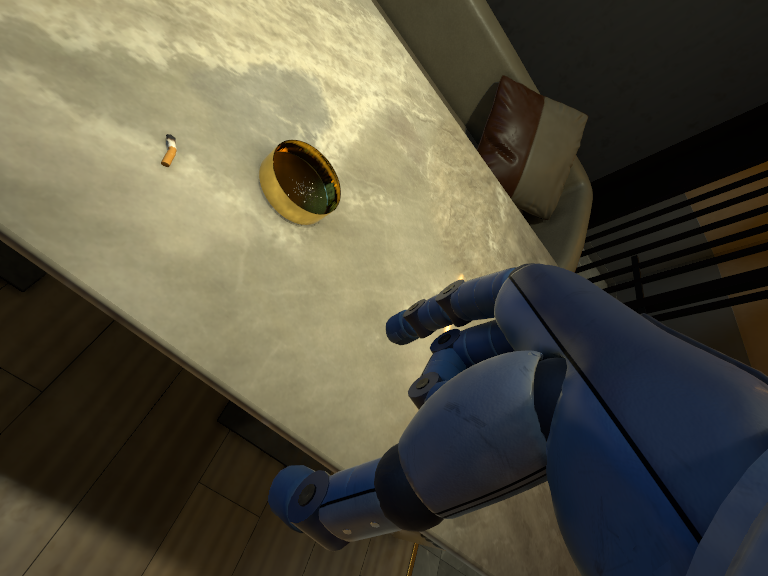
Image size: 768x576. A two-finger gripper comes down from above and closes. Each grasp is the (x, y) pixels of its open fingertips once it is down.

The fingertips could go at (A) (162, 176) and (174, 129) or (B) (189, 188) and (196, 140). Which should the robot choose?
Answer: A

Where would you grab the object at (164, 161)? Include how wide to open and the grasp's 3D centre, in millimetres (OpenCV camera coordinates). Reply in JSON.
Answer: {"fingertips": [[162, 183], [176, 123]], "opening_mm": 79, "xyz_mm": [-219, -138, 418]}

